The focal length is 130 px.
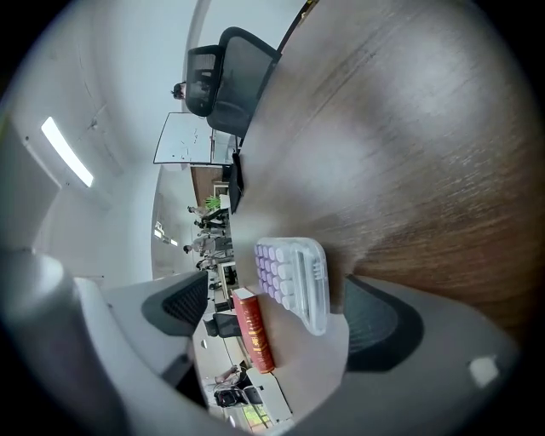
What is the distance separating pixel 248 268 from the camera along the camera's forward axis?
1.268 feet

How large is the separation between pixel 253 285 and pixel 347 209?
36.0 centimetres

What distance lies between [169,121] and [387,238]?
3024 millimetres

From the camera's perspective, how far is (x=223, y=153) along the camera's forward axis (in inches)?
98.54

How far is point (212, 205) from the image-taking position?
0.537m

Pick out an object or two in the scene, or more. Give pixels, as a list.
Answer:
- calculator (293, 282)

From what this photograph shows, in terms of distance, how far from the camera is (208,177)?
13.221 feet

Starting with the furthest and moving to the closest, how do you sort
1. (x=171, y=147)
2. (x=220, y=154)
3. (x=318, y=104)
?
1. (x=220, y=154)
2. (x=171, y=147)
3. (x=318, y=104)

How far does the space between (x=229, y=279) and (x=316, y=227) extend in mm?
4437

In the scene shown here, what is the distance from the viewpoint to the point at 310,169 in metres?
0.128

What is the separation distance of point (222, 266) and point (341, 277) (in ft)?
9.810

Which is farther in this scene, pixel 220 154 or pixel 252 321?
pixel 220 154

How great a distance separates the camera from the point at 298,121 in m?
0.135

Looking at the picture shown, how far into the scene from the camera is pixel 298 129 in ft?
0.450

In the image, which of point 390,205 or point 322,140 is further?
point 322,140

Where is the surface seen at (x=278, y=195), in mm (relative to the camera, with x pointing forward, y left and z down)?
(193, -7, -30)

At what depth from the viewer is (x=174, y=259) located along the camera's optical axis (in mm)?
5332

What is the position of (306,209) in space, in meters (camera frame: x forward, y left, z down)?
(0.139, -0.036, -0.006)
